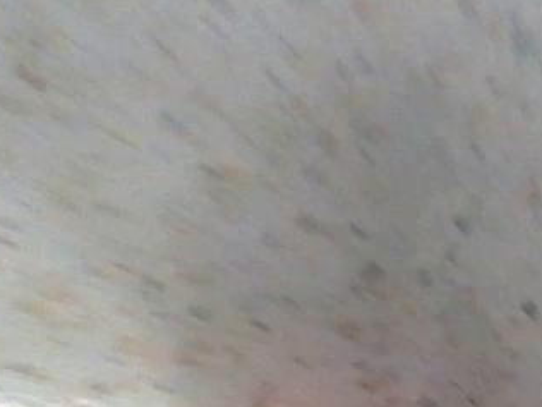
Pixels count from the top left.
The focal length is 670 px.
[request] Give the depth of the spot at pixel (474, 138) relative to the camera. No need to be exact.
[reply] Approximately 10 cm
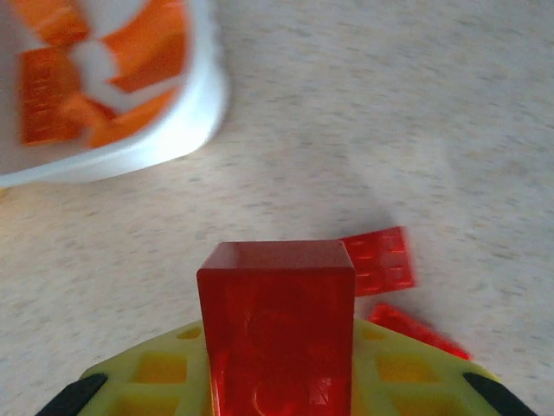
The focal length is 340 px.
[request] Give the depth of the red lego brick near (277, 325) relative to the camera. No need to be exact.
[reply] Approximately 7 cm
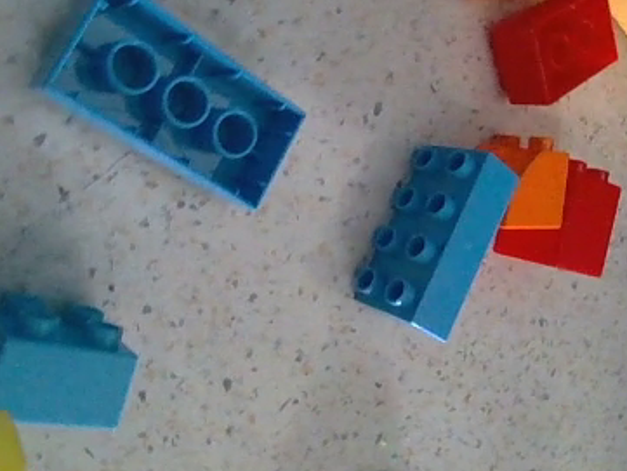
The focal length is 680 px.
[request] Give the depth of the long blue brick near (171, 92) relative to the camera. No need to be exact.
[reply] Approximately 18 cm
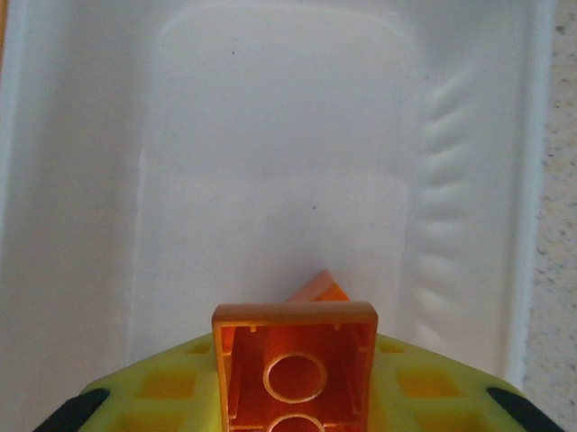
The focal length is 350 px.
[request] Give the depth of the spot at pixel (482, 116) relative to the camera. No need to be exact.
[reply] Approximately 13 cm
